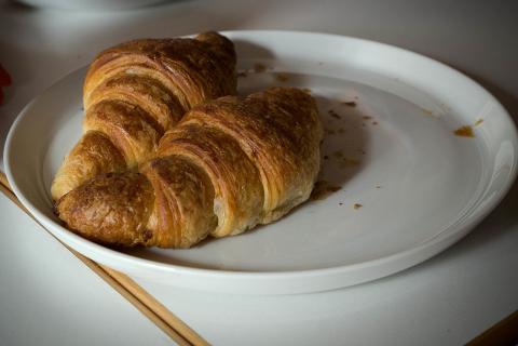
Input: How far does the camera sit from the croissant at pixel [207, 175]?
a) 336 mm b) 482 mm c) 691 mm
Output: b) 482 mm
